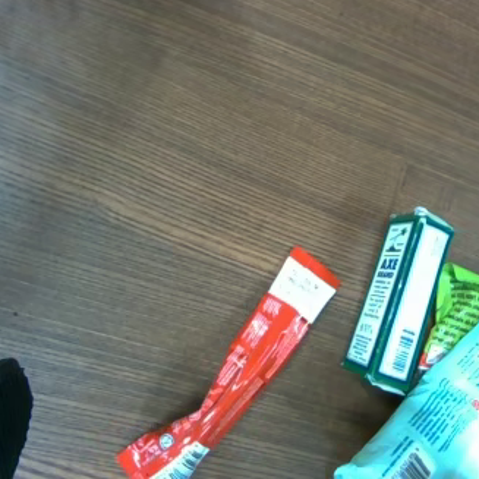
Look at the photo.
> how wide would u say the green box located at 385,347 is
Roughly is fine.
approximately 0.04m
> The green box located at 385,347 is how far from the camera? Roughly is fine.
approximately 0.25m
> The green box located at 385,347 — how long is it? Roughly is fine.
approximately 0.10m
